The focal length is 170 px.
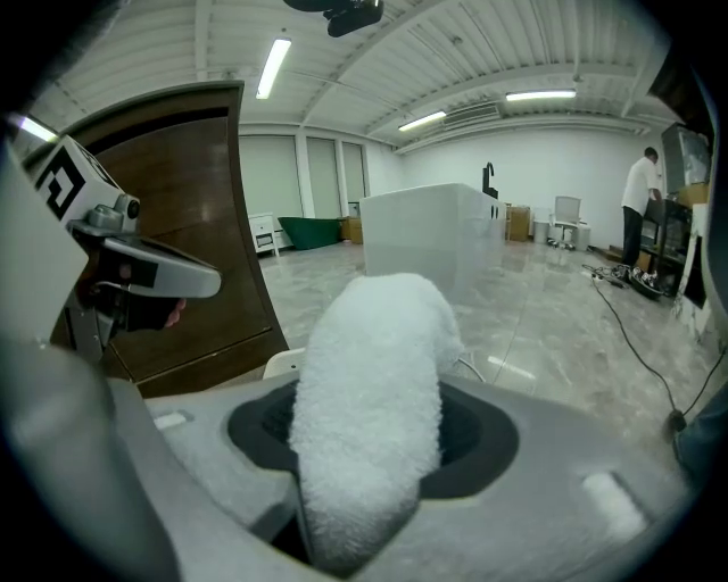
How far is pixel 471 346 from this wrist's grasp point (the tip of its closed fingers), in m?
0.55

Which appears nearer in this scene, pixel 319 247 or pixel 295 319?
pixel 295 319

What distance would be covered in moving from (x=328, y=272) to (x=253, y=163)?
10.653 ft

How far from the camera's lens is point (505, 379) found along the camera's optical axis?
36.2 centimetres

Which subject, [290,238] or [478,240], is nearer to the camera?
[478,240]

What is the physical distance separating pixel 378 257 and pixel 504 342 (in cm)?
86.5

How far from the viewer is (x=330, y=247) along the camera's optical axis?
322.4 centimetres

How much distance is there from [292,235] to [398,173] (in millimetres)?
4070

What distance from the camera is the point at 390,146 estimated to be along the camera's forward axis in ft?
14.80

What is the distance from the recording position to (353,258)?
2.04 metres

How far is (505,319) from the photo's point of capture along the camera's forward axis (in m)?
0.61

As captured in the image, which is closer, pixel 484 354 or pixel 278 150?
pixel 484 354

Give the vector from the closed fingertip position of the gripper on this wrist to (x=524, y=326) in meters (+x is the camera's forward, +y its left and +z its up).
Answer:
(0.438, -0.635, -0.108)

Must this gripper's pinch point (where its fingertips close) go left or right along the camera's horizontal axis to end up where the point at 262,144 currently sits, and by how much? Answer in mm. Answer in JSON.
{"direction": "left", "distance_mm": 2168}

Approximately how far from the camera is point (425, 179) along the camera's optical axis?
454.4 centimetres

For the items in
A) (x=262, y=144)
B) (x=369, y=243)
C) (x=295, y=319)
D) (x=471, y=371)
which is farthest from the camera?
(x=262, y=144)

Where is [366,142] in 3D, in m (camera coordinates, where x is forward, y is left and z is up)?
(3.999, 0.029, 4.000)

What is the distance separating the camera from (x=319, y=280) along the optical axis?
1.35 metres

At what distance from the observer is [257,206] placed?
2998mm

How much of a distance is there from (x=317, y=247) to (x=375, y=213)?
8.379ft

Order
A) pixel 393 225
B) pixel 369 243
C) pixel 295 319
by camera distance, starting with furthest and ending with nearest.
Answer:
pixel 369 243 → pixel 393 225 → pixel 295 319

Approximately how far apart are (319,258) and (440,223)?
1824 millimetres

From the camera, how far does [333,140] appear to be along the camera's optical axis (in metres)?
3.54

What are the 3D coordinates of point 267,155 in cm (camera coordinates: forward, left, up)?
(279.4, 207.7, 273.7)

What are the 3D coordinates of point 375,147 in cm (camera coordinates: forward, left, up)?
(420.5, -23.2, 402.4)

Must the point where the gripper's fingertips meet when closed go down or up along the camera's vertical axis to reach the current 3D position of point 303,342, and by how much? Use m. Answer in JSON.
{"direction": "down", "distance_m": 0.161}

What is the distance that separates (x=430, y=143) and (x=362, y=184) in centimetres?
228.7
